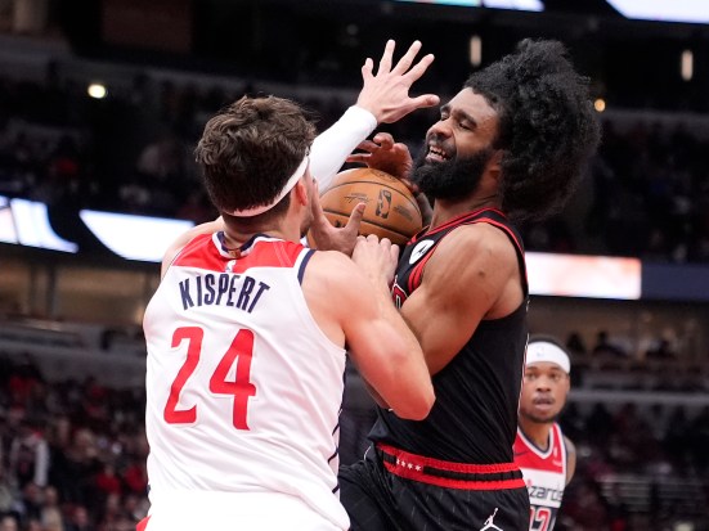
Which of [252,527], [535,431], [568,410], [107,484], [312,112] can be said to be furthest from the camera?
[568,410]

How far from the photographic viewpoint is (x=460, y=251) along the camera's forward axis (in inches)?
155

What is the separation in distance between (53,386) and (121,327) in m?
2.65

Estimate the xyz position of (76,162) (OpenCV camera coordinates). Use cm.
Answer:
(-468, -173, 2188)

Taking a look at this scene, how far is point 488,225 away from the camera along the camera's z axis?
4047 millimetres

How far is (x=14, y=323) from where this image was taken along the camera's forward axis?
65.3ft

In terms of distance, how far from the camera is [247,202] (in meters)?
3.35

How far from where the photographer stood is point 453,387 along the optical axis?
4044mm

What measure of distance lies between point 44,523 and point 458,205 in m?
10.7

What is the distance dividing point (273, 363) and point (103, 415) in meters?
15.2

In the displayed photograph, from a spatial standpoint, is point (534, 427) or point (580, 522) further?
point (580, 522)

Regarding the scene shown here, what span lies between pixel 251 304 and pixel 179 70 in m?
21.8

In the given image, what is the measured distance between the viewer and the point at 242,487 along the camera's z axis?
10.5ft

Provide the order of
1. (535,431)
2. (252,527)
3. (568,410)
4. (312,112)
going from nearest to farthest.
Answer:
(252,527) → (312,112) → (535,431) → (568,410)

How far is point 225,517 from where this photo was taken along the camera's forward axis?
318 centimetres

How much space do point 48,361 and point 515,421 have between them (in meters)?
16.3

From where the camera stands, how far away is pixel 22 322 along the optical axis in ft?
65.8

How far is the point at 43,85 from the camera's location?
22.9 m

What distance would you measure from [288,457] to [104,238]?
17969mm

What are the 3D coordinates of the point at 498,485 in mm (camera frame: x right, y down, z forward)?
(458, 699, 4113)

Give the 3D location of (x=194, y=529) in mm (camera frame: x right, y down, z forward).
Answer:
(-391, 647, 3184)

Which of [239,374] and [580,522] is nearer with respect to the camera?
[239,374]

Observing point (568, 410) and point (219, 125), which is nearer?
point (219, 125)
